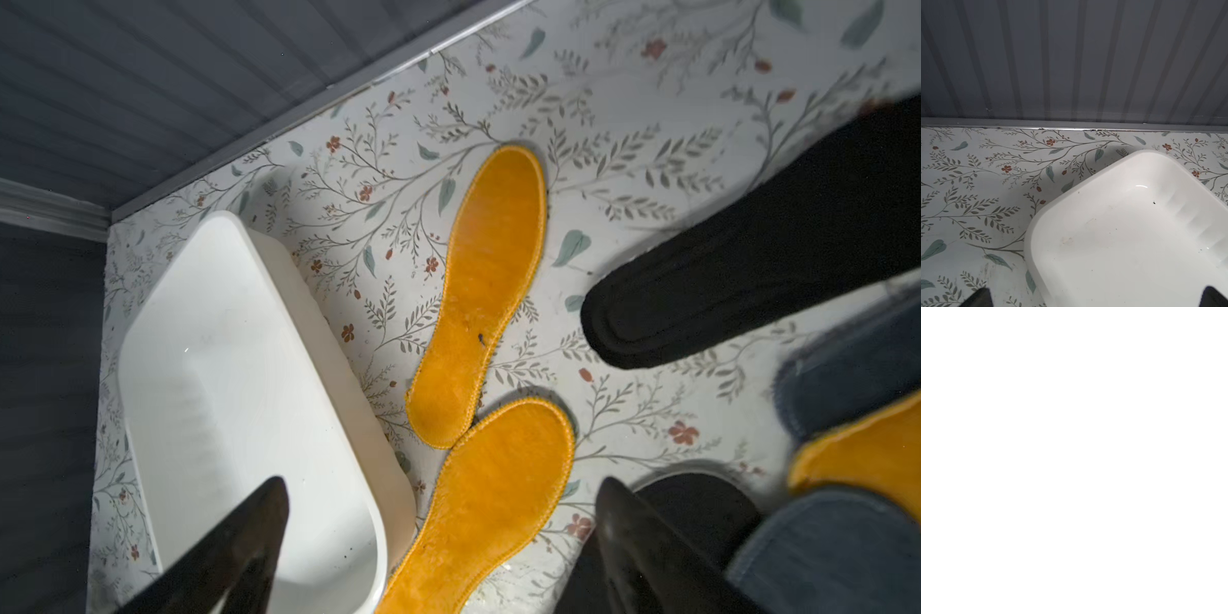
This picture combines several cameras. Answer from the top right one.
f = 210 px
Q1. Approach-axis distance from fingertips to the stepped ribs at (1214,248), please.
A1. 17.3 cm in the pointing direction.

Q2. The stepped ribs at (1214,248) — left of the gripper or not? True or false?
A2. False.

